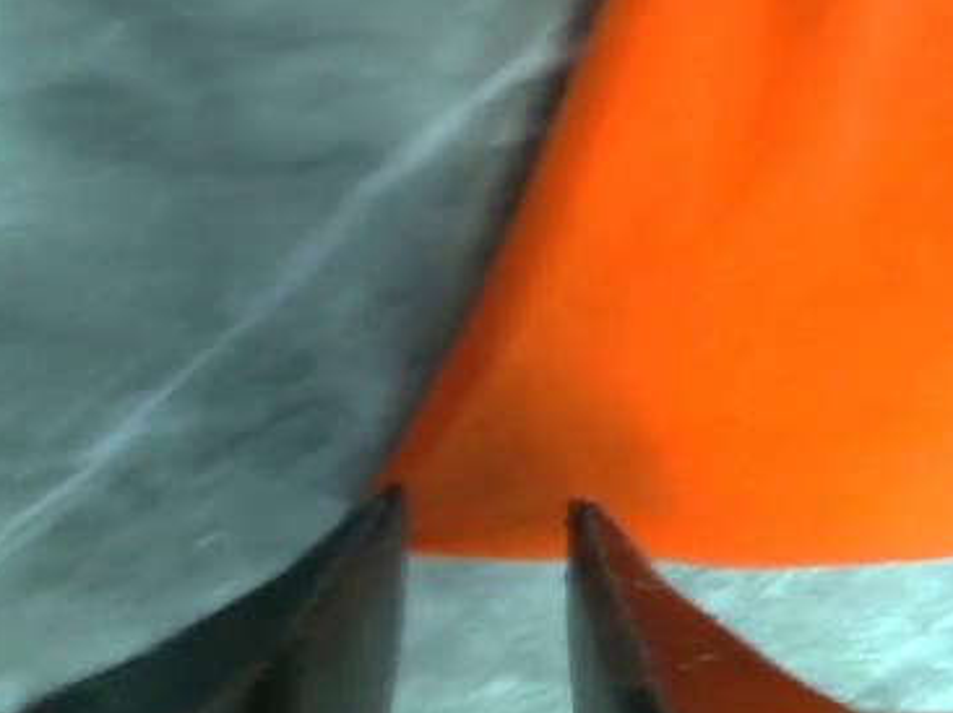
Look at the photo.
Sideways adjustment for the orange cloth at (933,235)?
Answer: Estimate: 70 millimeters to the right.
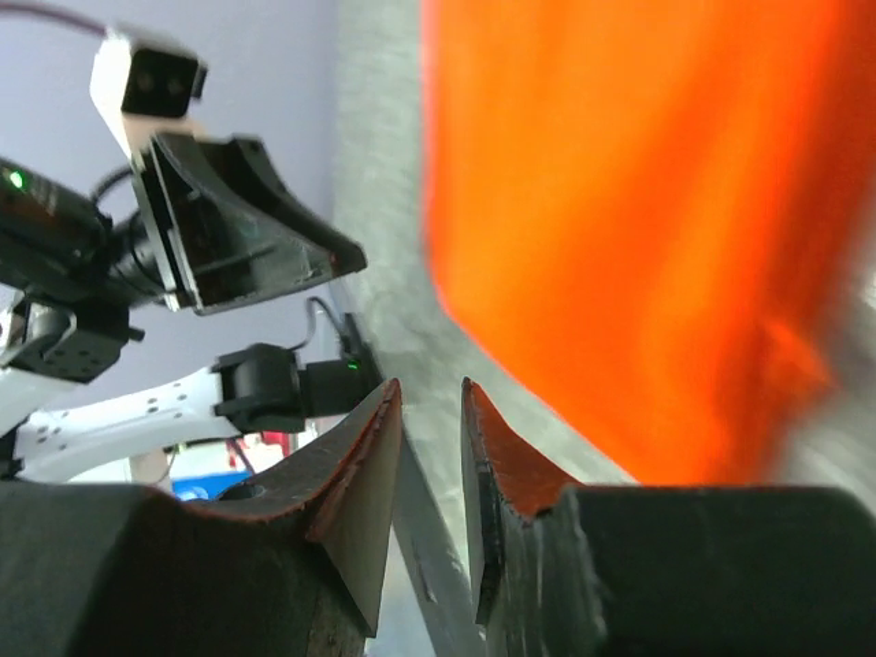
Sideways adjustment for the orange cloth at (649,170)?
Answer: Estimate: 62 millimeters to the right.
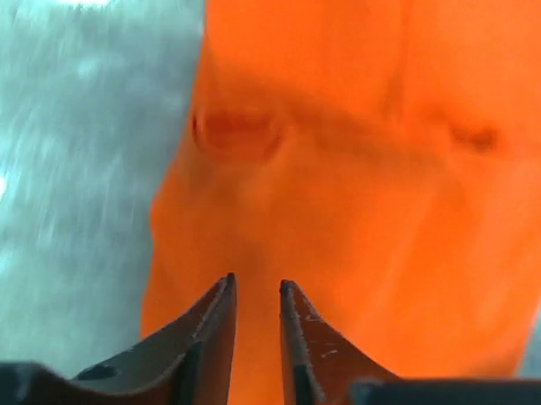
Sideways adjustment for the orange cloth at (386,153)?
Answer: Estimate: 52 millimeters to the right.
